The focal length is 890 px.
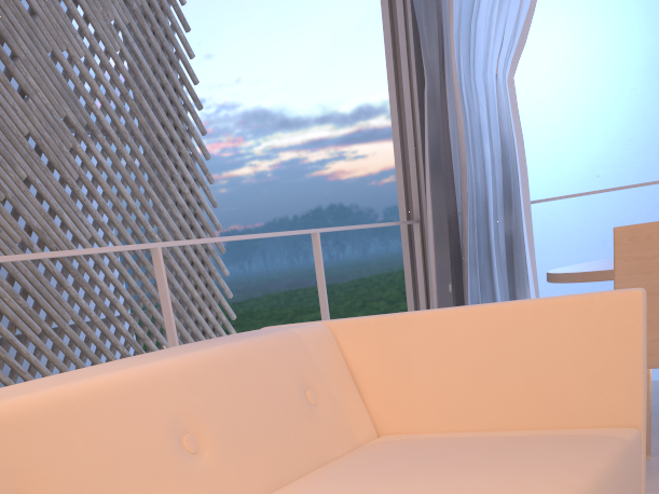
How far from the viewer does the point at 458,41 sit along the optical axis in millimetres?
2624

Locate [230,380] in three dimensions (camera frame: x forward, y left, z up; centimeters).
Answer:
(96, 10, -13)

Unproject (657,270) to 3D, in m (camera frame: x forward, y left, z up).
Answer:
(1.44, -0.49, -0.04)

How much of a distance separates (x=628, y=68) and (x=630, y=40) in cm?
19

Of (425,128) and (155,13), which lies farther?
(155,13)

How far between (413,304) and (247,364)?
170 cm

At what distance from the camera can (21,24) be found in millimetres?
3934

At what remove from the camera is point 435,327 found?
1.12 metres

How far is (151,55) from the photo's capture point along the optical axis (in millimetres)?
4762

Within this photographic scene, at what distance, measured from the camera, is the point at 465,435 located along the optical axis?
1.06 m

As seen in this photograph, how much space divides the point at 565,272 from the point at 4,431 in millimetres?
1293

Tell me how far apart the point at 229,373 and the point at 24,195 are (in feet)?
9.74

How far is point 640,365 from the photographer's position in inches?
39.9

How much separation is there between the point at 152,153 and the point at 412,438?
3.70 m

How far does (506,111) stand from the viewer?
254 cm

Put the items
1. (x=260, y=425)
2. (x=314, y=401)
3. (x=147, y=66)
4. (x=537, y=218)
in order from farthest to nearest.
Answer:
(x=537, y=218) → (x=147, y=66) → (x=314, y=401) → (x=260, y=425)

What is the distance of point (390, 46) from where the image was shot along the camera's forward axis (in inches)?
105

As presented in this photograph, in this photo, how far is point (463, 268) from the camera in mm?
2589

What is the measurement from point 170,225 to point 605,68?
201 inches

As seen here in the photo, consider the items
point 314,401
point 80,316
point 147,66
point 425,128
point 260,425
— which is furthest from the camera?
point 147,66

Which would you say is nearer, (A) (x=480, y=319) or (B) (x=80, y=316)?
(A) (x=480, y=319)

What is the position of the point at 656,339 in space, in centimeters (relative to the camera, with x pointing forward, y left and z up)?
(144, -50, -14)

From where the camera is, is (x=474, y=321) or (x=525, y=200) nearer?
(x=474, y=321)
